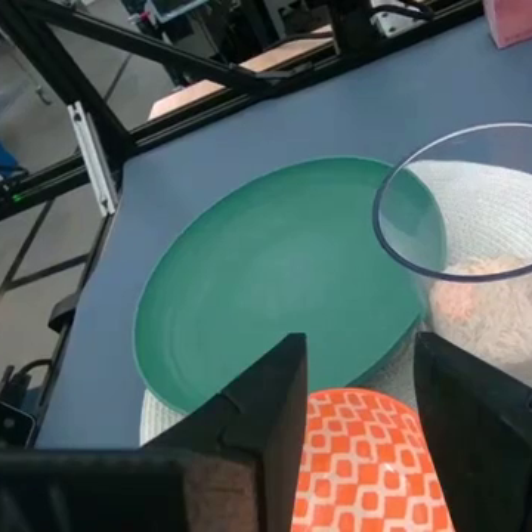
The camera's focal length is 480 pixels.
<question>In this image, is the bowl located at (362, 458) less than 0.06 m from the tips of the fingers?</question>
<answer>nope</answer>
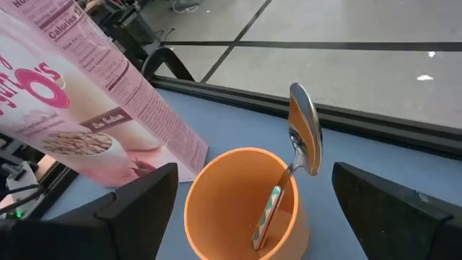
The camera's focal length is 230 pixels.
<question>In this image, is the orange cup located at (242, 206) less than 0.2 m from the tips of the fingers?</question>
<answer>yep</answer>
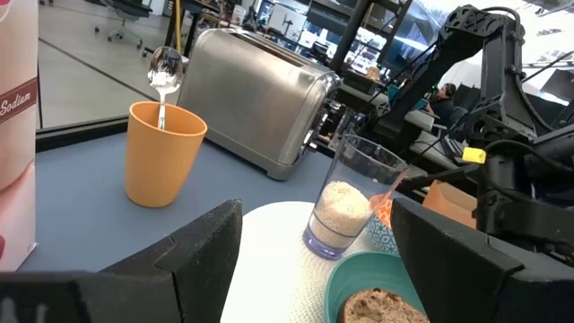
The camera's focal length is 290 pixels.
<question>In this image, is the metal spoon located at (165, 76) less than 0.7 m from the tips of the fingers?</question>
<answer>yep</answer>
